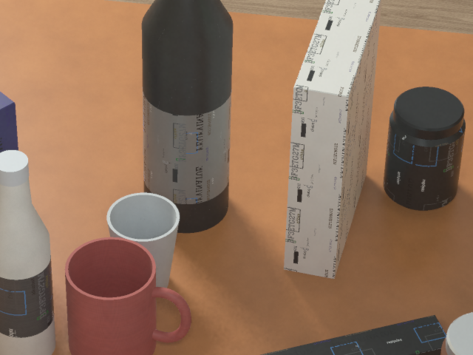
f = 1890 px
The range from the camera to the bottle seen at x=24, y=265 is 1.71 m.
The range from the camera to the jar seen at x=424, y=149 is 1.91 m.
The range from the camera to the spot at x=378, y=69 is 2.16 m.
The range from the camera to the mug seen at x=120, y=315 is 1.74 m.
